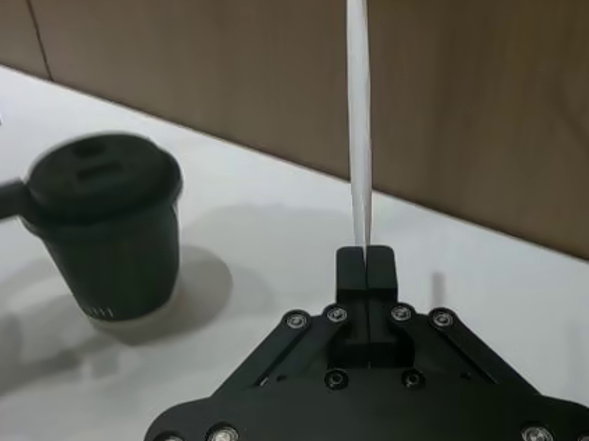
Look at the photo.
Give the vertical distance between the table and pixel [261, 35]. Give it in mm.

~107 millimetres

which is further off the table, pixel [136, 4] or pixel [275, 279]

Pixel [136, 4]

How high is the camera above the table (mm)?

~290 millimetres

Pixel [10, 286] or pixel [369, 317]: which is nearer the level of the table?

Pixel [10, 286]

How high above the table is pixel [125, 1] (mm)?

~102 millimetres

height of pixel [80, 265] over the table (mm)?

~66 millimetres

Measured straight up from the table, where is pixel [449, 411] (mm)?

~199 millimetres

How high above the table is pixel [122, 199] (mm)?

~100 millimetres

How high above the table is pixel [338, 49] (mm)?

~114 millimetres

